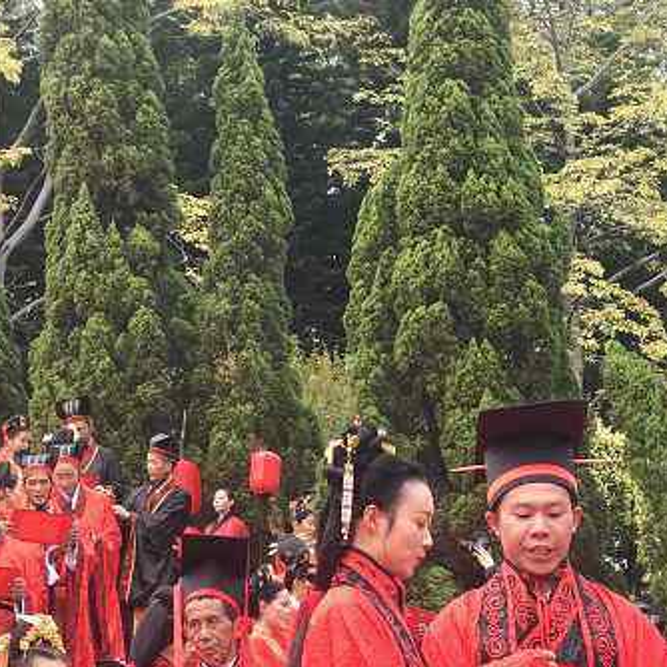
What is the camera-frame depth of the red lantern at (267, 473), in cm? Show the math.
Opposite edges: (265, 448), (265, 497)
True span across the view ≈ 34.4 cm
Span in pixels = 497 - 448 = 49 px
Focal length ≈ 2280 px
Depth = focal length × true span / span in pixels = 2280 × 34.4 / 49 = 1600.7 cm
